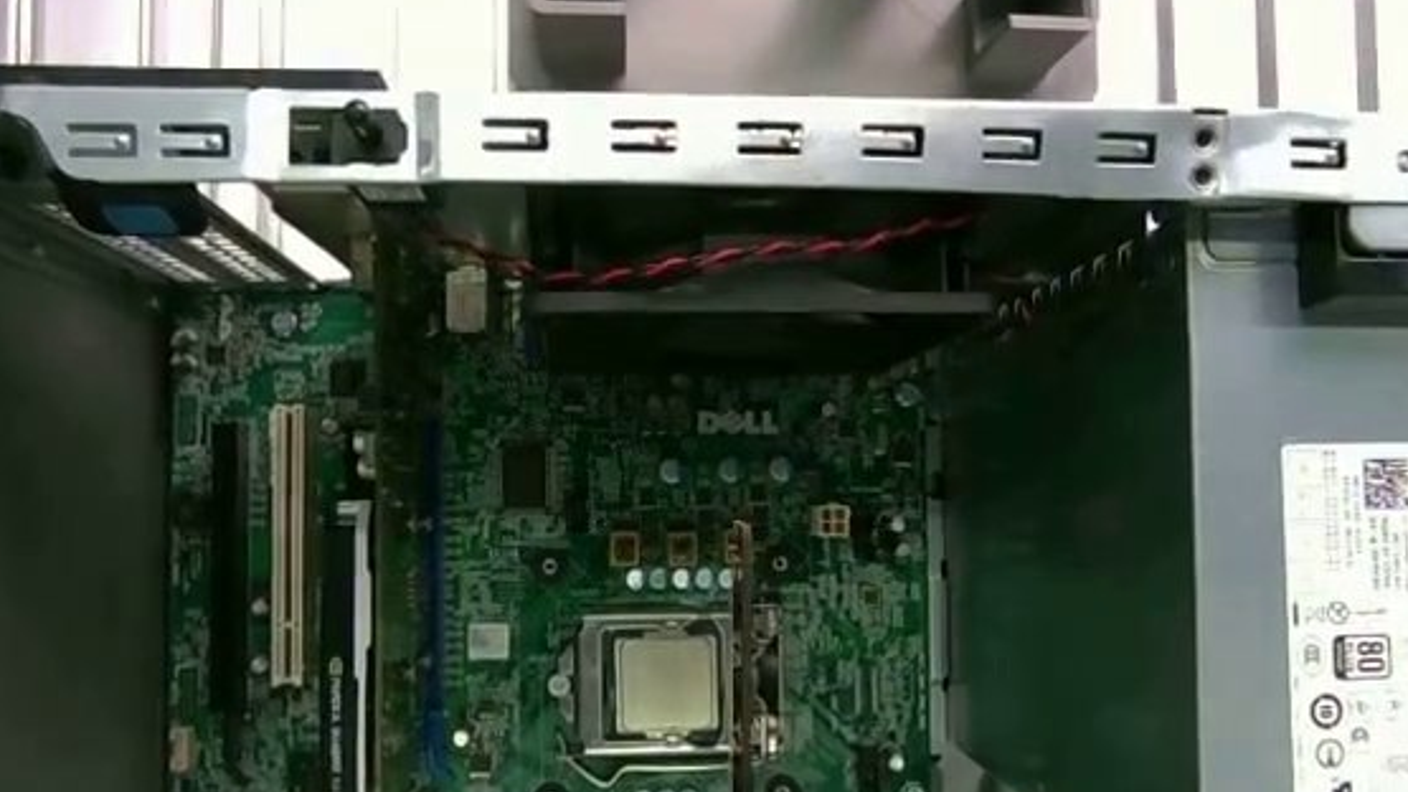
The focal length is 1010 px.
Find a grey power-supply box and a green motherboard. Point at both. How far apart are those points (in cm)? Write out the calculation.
Grey power-supply box: pixel (1226, 582), depth: about 19.6 cm
Green motherboard: pixel (452, 580), depth: about 32.5 cm
Offset across the image: about 18.2 cm
Depth offset = 32.5 - 19.6 = 12.9 cm
Distance = sqrt(offset across the image^2 + depth offset^2) = sqrt(18.2^2 + 12.9^2) = 22.3 cm
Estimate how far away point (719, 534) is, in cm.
33.0
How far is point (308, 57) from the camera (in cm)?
33.9
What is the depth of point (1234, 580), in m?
0.196
